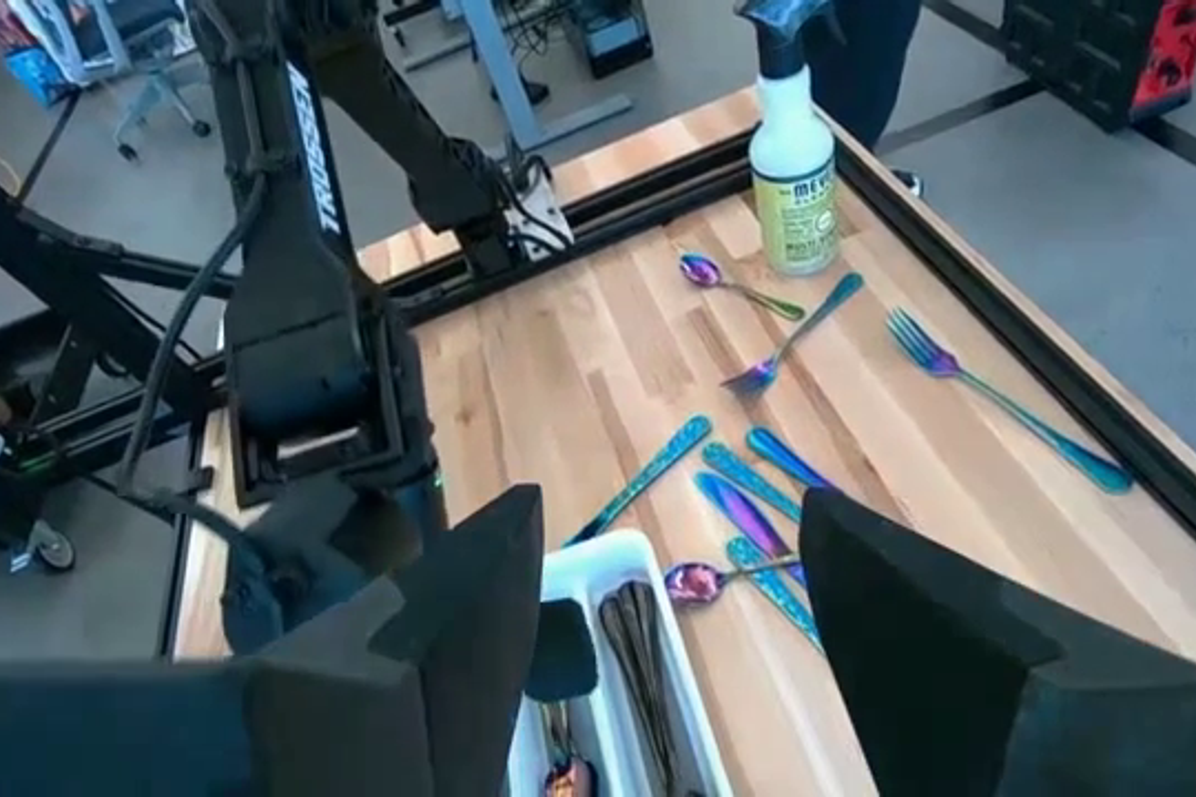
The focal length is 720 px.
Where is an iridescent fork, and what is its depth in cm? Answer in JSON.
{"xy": [926, 353], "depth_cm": 57.2}
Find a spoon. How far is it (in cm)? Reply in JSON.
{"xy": [698, 268], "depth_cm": 69.9}
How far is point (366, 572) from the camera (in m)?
0.255
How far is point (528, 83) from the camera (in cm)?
261.6
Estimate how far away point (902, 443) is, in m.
0.532
